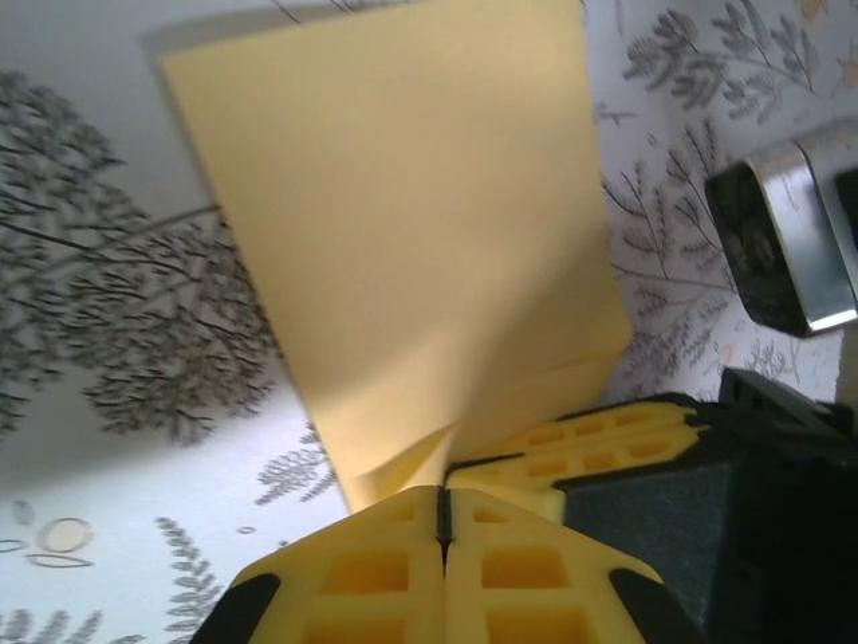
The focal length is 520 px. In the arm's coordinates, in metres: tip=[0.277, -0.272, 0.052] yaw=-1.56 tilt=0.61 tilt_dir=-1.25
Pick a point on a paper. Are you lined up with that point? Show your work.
Paper: at (404, 242)
Where the gripper would land if lowered straight down: (353, 433)
Offset right in the image ≈ 0.014 m
Offset up in the image ≈ 0.044 m
Image right, in the arm's axes = (cos(yaw), sin(yaw)) = (cos(-1.56), sin(-1.56)) = (0.011, -1.000)
Image up, in the arm's axes = (-sin(yaw), cos(yaw)) = (1.000, 0.011)
Move = offset right × image right + offset up × image up = 0.014 × (0.011, -1.000) + 0.044 × (1.000, 0.011) = (0.044, -0.014) m
Target = tip + move = (0.277, -0.272) + (0.044, -0.014) = (0.321, -0.286) m
Distance to move = √(0.044² + (-0.014)²) = 0.046 m
Lined up (within 0.02 m)? 0.046 ≥ 0.02, so no
